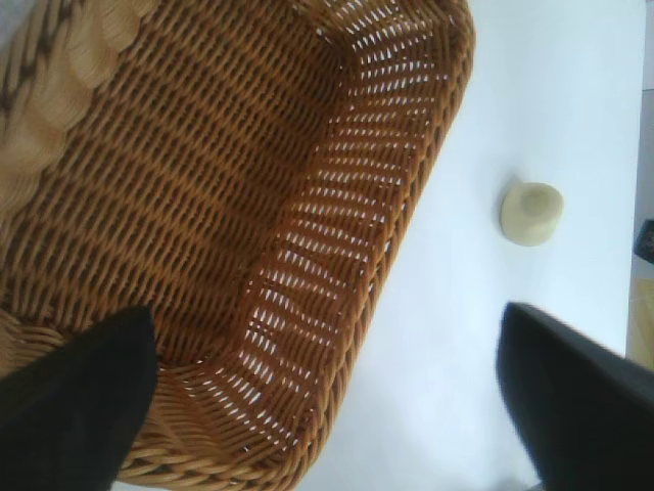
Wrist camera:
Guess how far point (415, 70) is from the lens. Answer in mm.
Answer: 309
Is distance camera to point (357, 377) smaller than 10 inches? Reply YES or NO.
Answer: NO.
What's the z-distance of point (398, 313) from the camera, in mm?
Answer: 417
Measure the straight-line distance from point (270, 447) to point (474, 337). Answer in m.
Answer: 0.287
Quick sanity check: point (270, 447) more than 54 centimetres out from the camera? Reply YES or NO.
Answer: NO.
